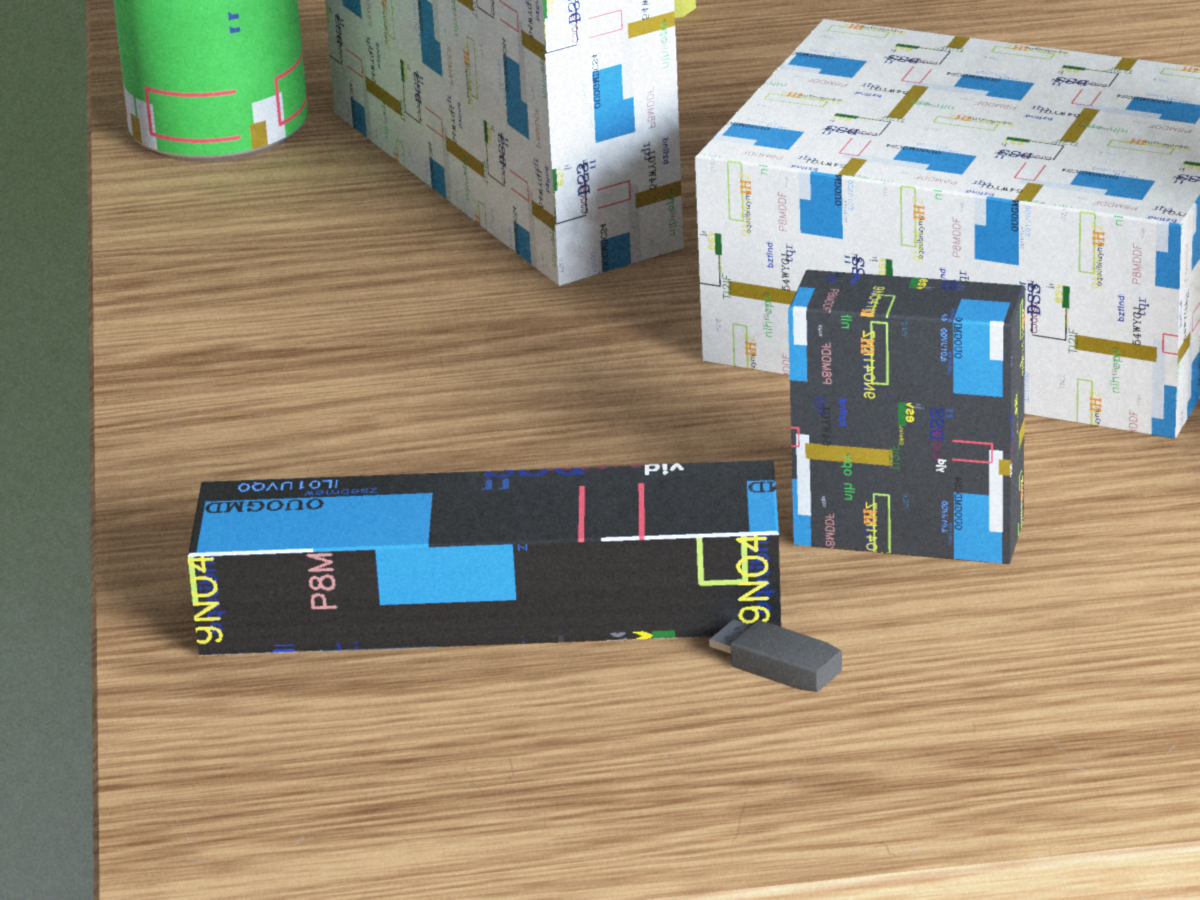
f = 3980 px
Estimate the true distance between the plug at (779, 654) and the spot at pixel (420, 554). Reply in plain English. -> 12 cm or so.
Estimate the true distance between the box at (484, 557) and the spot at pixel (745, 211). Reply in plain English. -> 20 cm or so.
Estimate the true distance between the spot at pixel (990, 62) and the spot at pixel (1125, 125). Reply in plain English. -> 7 cm or so.
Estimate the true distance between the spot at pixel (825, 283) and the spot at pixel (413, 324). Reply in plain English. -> 23 cm or so.
